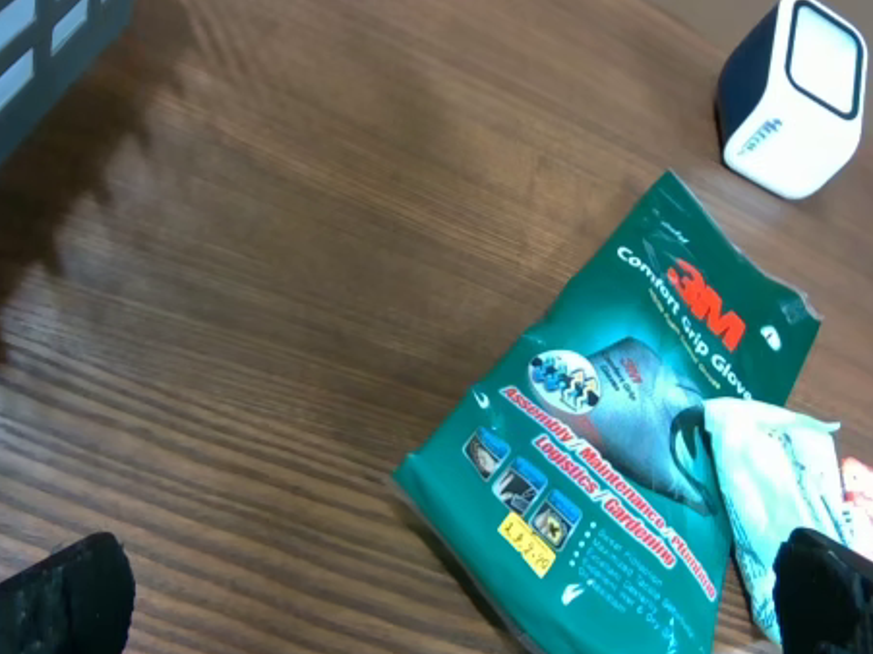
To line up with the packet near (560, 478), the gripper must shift right.
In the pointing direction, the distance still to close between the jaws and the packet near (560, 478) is 117 mm.
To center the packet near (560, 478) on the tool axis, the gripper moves 39 mm right and 75 mm down.
